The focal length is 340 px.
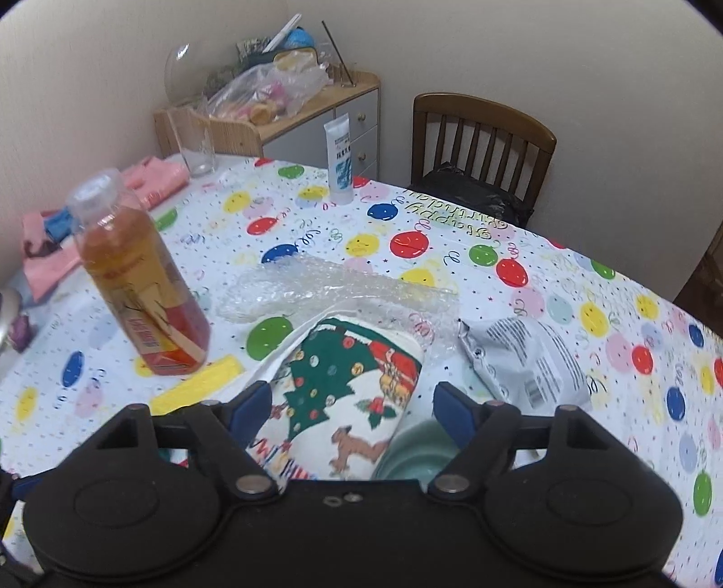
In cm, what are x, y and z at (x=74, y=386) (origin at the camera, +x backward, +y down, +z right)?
(-26.1, 8.2, -30.0)

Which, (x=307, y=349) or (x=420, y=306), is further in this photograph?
(x=420, y=306)

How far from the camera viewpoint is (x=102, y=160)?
53.8cm

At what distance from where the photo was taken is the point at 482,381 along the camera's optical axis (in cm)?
27.0

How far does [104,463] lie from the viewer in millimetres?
50

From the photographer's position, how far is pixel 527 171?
33.01 inches

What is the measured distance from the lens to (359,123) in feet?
2.905

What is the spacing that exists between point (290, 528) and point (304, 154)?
77.4cm

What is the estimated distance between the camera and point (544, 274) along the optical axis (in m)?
0.354

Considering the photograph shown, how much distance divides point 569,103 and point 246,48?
923 mm

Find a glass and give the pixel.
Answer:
(196, 154)

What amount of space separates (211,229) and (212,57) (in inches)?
22.40

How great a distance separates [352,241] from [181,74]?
0.619m

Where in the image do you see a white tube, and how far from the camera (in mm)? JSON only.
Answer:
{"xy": [338, 154], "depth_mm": 386}

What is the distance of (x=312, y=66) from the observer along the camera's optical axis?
0.631 m

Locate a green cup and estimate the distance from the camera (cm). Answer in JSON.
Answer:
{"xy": [415, 457], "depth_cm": 19.3}

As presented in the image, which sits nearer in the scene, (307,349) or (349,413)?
(349,413)

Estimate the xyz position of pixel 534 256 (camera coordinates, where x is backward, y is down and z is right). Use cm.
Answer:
(-37.5, -6.5, 22.4)

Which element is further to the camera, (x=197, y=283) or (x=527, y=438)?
(x=197, y=283)

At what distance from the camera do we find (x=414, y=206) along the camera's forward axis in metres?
0.439

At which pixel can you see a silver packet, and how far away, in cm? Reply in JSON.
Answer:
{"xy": [519, 362], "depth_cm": 24.6}
